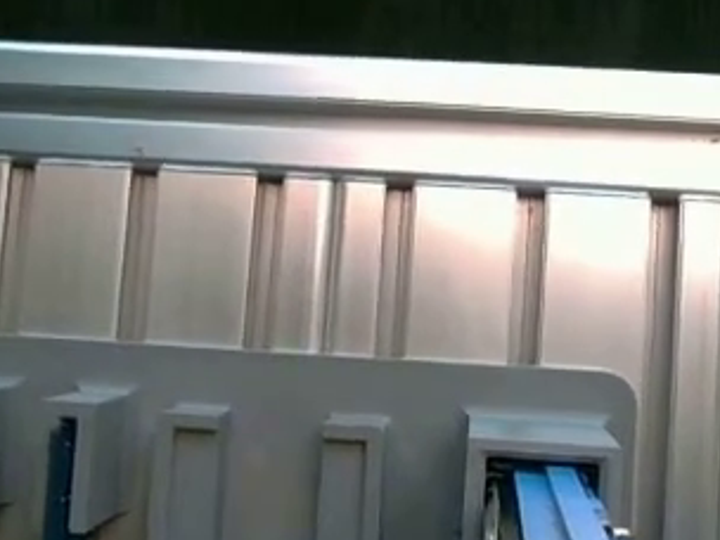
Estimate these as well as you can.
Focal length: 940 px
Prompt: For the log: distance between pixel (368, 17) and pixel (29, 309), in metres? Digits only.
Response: 0.853

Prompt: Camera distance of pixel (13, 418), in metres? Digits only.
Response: 0.279

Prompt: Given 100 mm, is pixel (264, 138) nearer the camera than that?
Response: no

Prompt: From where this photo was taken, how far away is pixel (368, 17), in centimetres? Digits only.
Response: 107.9

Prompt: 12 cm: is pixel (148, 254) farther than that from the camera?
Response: yes

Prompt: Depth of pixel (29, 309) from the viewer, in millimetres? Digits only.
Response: 291

